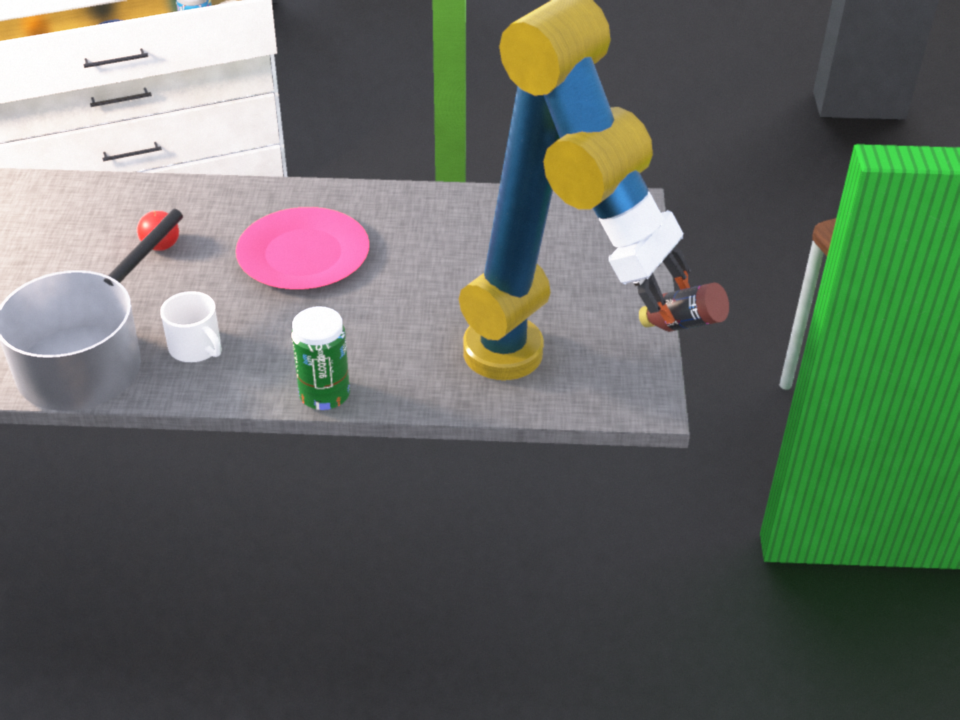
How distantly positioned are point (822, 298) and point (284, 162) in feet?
5.820

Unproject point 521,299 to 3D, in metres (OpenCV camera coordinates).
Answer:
(0.063, -0.091, 1.973)

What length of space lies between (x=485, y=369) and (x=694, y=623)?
2.792 feet

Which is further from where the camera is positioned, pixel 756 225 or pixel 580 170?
pixel 756 225

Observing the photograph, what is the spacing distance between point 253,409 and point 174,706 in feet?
2.464

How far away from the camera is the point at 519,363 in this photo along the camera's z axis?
2.035 m

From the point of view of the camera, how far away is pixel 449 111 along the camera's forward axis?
3335 millimetres

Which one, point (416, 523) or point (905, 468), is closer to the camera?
point (905, 468)

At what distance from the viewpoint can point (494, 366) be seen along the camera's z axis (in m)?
2.033

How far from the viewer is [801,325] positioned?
293.9 cm

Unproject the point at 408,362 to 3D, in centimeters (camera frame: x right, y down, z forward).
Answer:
(-11.4, 0.4, 208.3)

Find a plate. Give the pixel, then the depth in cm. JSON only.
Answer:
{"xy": [302, 248], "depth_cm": 228.8}

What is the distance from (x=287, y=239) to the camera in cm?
230.6

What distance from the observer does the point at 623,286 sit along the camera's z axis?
2.227m

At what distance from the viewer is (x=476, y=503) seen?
110.58 inches

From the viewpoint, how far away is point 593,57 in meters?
1.666

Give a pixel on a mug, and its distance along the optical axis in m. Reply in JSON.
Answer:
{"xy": [191, 327], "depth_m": 2.031}

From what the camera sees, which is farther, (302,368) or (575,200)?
(302,368)

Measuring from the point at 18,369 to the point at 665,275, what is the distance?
1.064 m
